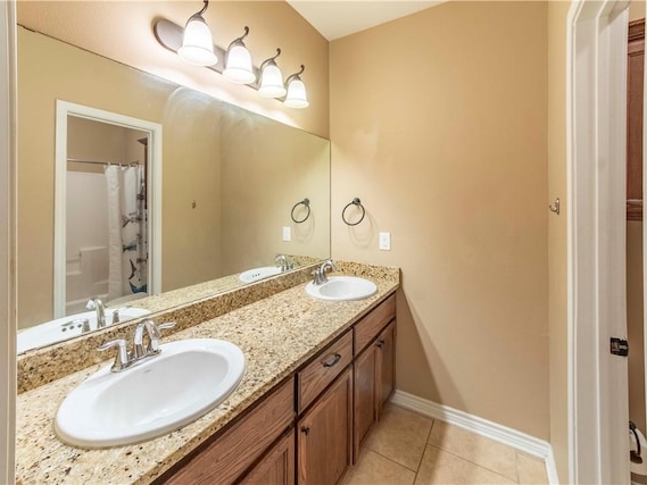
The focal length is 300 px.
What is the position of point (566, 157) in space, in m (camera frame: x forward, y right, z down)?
(1.15, 0.89, -0.31)

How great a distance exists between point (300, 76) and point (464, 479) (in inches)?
97.6

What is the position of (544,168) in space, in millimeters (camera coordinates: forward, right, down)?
(1633, 1147, -385)

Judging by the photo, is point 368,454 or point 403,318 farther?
point 403,318

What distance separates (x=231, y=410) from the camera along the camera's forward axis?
770mm

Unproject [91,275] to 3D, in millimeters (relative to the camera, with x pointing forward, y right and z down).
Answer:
(1081, -848, 121)

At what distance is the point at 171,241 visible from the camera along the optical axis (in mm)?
1355

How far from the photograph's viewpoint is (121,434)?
0.65 m

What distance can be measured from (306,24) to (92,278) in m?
1.99

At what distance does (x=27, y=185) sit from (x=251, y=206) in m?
1.01

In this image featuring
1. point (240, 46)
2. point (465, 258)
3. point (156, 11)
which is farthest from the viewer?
point (465, 258)

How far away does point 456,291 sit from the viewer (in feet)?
6.25

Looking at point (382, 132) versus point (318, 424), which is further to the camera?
point (382, 132)

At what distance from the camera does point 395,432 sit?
1.87 m

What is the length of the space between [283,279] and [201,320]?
0.64m

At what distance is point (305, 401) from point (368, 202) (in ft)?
4.64

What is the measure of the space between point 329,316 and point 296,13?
1886 mm

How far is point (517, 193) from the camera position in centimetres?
170

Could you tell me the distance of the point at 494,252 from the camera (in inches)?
70.2

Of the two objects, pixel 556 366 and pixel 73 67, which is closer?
pixel 73 67

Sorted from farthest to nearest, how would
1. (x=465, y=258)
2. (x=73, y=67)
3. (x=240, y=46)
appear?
(x=465, y=258)
(x=240, y=46)
(x=73, y=67)

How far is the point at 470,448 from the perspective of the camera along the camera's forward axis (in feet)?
5.79

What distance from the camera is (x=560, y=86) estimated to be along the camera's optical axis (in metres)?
1.31
